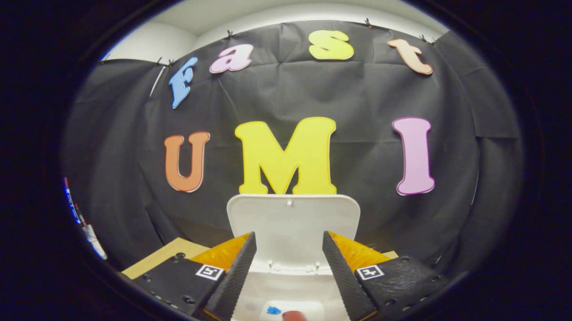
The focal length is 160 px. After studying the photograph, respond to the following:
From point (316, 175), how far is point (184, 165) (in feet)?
1.863

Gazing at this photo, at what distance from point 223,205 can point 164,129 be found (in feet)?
1.836

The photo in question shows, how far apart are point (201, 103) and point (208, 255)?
0.706 metres

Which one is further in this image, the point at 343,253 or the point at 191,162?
the point at 191,162

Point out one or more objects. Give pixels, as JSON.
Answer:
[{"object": "pop can", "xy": [294, 318]}]

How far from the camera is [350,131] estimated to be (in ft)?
1.501

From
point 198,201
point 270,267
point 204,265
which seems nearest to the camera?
point 204,265

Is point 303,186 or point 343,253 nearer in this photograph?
point 343,253

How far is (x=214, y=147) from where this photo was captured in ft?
1.856

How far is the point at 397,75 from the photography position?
1.256 ft

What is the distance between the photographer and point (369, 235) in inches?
17.35

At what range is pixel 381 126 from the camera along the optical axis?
1.409 feet

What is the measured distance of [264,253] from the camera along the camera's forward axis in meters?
0.225

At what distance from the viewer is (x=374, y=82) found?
42.5 cm

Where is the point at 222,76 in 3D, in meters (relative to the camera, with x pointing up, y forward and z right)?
(0.443, 0.562, -0.294)

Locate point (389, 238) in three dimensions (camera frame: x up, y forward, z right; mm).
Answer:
(-344, 426, 406)

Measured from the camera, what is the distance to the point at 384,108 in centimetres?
42.2

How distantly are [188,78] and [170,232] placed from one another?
1015 mm
